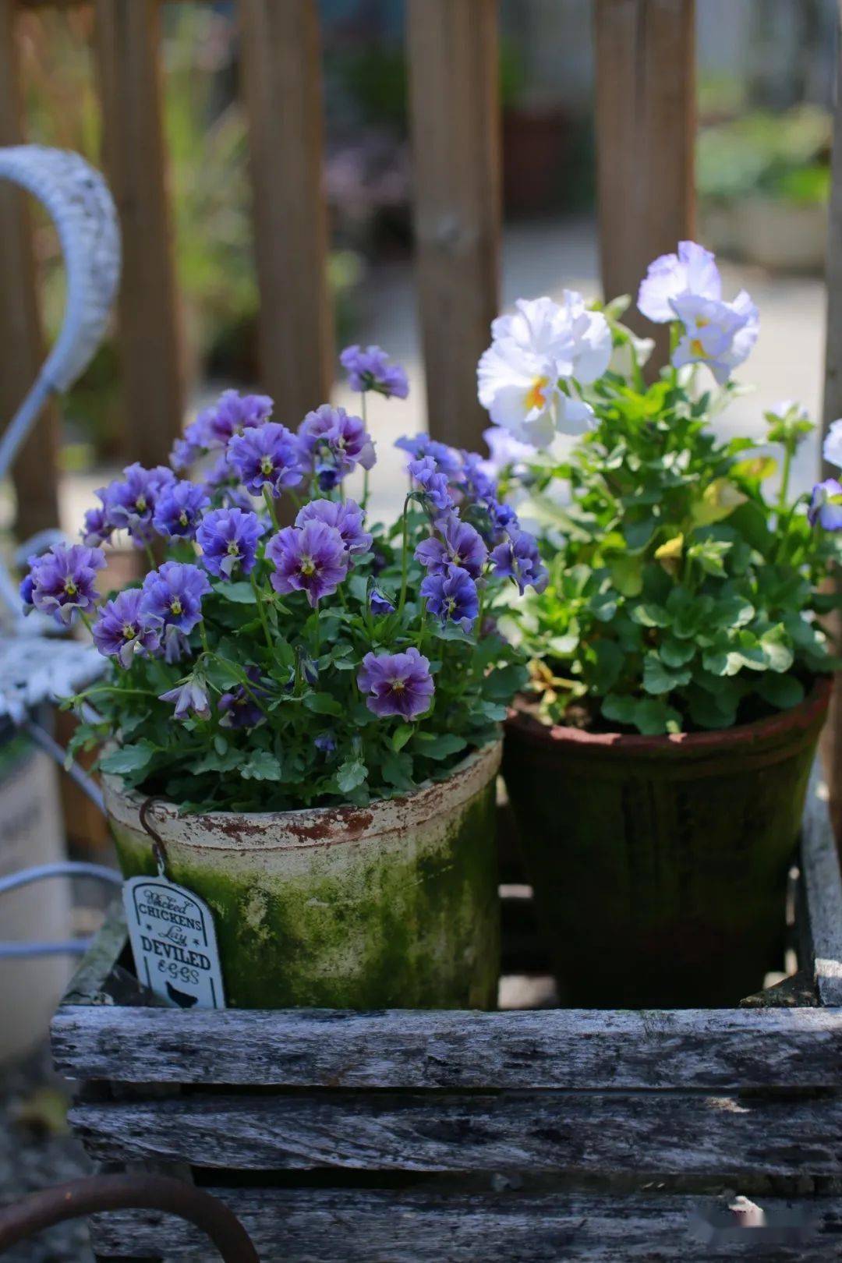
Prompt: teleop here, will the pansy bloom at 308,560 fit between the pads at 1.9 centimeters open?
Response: Nope

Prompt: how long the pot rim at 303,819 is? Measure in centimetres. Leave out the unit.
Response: 16.6

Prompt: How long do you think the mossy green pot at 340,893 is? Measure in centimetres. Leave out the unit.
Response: 16.8

